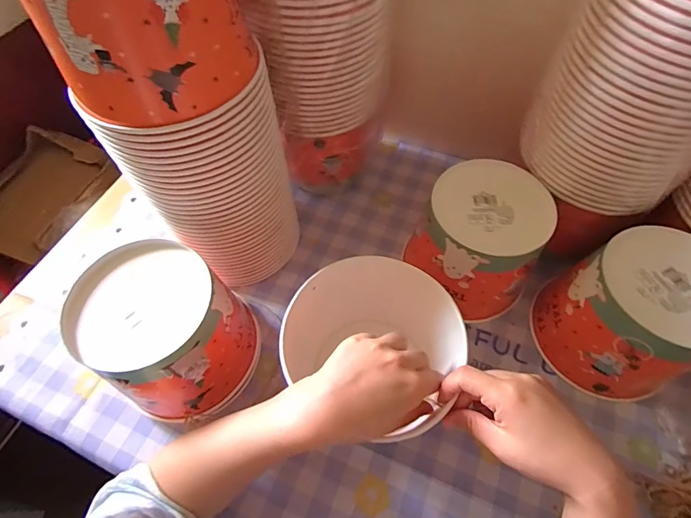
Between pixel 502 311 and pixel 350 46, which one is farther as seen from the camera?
pixel 502 311

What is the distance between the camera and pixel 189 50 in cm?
27.1

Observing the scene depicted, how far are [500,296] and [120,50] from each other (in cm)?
42.5

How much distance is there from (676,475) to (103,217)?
2.588ft

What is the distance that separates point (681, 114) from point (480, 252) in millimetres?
187

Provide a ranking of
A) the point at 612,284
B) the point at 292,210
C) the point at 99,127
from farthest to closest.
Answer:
the point at 292,210, the point at 612,284, the point at 99,127

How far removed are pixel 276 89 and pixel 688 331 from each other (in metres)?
0.46

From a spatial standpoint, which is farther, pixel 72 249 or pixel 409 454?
pixel 72 249

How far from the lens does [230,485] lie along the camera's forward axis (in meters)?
0.31

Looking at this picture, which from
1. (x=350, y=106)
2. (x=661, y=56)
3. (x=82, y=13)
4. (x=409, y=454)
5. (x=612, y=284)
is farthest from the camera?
(x=350, y=106)

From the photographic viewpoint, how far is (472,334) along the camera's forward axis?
0.48 meters

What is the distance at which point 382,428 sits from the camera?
0.941 feet

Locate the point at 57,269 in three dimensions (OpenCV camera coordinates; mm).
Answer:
(-400, 15, 538)

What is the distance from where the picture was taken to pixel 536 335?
47.3cm

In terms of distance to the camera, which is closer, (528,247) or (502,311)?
(528,247)

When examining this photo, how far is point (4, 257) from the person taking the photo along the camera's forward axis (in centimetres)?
89.8

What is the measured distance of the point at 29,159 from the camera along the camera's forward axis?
885mm

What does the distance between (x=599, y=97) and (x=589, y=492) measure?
12.02 inches

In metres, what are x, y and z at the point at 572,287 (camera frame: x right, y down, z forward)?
(0.243, 0.031, 0.414)

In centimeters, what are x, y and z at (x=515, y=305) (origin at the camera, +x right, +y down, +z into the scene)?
(22.0, 6.0, 50.1)

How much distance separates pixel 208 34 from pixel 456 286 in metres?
0.34

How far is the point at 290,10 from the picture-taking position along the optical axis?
348 millimetres

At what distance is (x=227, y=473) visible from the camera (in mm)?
296
